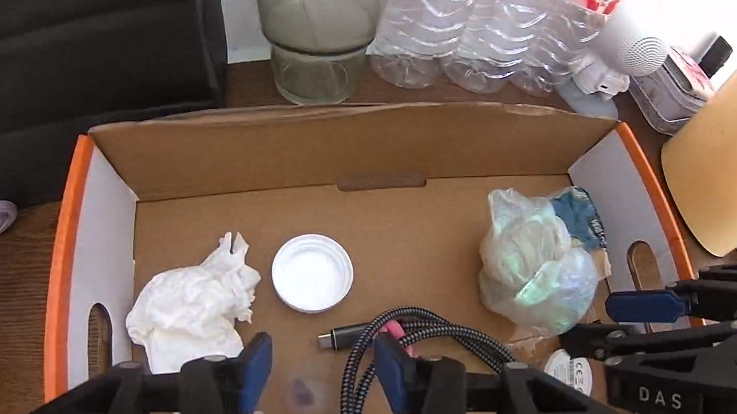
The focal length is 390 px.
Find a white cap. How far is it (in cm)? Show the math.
Pixel: (312, 273)
Edge pixels: (276, 290), (348, 254)
Size in pixels = sqrt((348 - 276)^2 + (290 - 254)^2) = 80 px
Real size: about 4.2 cm
Depth = focal length * real size / size in pixels = 390 * 4.2 / 80 = 20.5 cm
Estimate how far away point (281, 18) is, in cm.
20.1
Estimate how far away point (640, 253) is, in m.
0.20
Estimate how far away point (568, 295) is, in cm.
17.0
